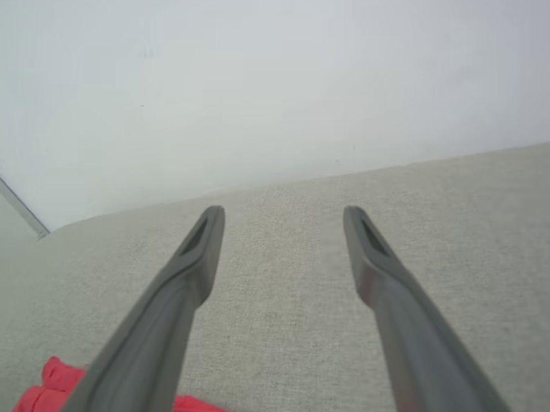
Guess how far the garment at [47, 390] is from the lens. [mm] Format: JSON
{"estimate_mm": 256}
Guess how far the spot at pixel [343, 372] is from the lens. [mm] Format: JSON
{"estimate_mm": 217}
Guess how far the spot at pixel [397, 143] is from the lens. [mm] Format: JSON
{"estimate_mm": 568}
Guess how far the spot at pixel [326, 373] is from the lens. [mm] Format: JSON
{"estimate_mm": 221}
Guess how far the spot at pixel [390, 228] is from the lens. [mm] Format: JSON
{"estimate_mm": 321}
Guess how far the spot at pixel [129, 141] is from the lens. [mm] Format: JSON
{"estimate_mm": 728}
